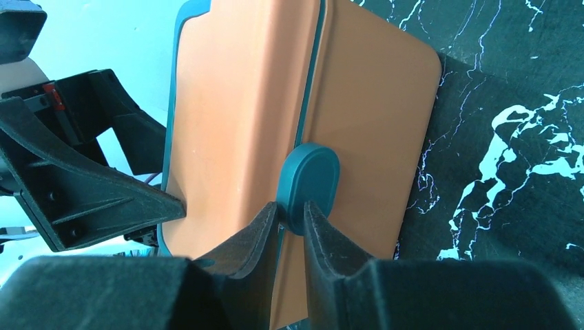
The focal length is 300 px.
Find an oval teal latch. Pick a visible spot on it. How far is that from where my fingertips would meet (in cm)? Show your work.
Where the fingertips would meet: at (288, 206), depth ≈ 14.9 cm
Oval teal latch: at (310, 168), depth ≈ 13.7 cm
Forward = object depth − fingertip depth = 13.7 − 14.9 = -1.2 cm
Right of the fingertips ≈ 1.0 cm
Down from the fingertips ≈ -1.9 cm
Distance = √(forward² + right² + down²) = √((-1.2)² + 1.0² + (-1.9)²) = 2.5 cm
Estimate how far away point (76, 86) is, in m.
0.235
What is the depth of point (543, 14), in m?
0.174
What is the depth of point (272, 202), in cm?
13.9
